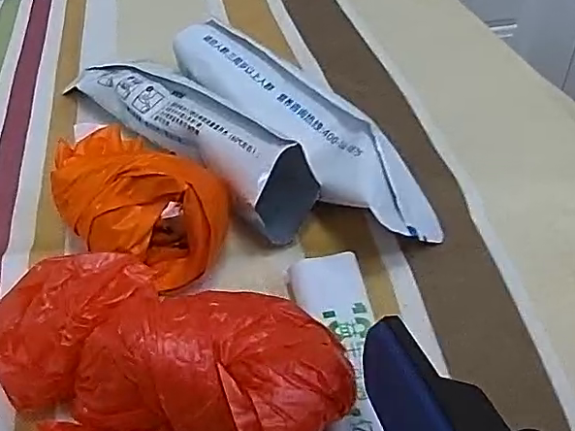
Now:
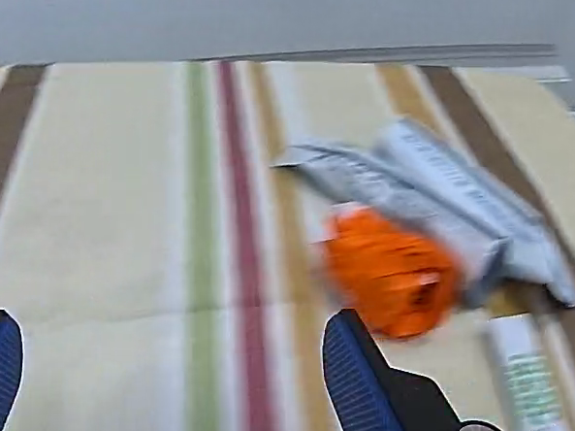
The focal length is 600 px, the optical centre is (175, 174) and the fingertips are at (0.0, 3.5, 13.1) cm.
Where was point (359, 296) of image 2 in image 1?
[89, 240]
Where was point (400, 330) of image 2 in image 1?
[155, 280]
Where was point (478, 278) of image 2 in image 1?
[260, 202]
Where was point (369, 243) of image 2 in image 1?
[92, 169]
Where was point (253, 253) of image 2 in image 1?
[9, 193]
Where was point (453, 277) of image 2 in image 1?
[227, 203]
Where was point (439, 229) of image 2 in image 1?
[215, 143]
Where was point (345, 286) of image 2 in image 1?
[71, 228]
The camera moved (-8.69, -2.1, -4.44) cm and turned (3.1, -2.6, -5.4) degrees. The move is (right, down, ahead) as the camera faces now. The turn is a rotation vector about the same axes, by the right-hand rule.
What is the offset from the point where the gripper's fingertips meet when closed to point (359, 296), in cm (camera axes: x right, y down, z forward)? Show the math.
In image 1: (89, 240)
Lens distortion: small
With the camera's turn undone = (89, 240) rotated by (-3.1, 2.6, 5.4) degrees = (109, 265)
Disparity in x = 109 - 359 = -250 px
Pixels from centre = 109 - 175 = -66 px
Depth = (focal length × move right - pixels from centre × move ahead) / disparity = (600 × (-8.69) - (-66) × (-4.44)) / (-250) = (-5214 - 293.04) / (-250) = -5507.04 / (-250) = 22.0 cm
Right of the camera ≈ 7.1 cm
Down from the camera ≈ 4.7 cm
Offset = (right, down, depth) - fingertips = (7.1, 4.7, 22.0) - (0.0, 3.5, 13.1) = (7.1, 1.2, 8.9) cm
Between the fingers? no
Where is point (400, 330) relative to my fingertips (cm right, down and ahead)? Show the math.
In image 1: (155, 280)
Lens distortion: too large to triangulate
Depth ≈ 21.5 cm
Right of the camera ≈ 8.7 cm
Down from the camera ≈ 6.0 cm
Offset = (right, down, depth) - fingertips = (8.7, 6.0, 21.5) - (0.0, 3.5, 13.1) = (8.7, 2.5, 8.4) cm
Between the fingers? no
